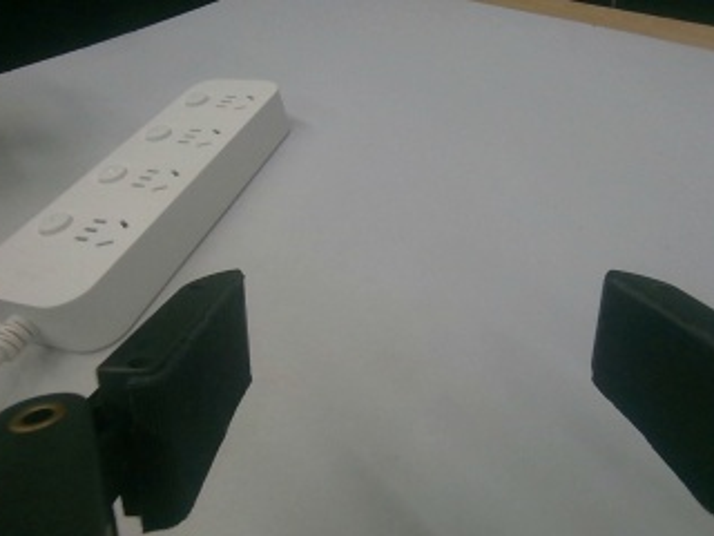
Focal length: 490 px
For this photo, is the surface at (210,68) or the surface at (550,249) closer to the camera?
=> The surface at (550,249), it seems.
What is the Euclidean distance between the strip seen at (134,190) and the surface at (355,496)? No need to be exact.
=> Close to 186 millimetres.
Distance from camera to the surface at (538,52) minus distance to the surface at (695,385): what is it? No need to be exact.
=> By about 314 millimetres.
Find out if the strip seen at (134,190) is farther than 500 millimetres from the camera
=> no
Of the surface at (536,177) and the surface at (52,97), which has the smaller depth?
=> The surface at (536,177) is closest.
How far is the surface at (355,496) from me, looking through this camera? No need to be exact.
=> About 161 millimetres.
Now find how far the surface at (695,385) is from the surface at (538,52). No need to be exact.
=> They're about 380 millimetres apart.
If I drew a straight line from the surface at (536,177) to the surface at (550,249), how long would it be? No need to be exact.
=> About 60 millimetres, straight-line.
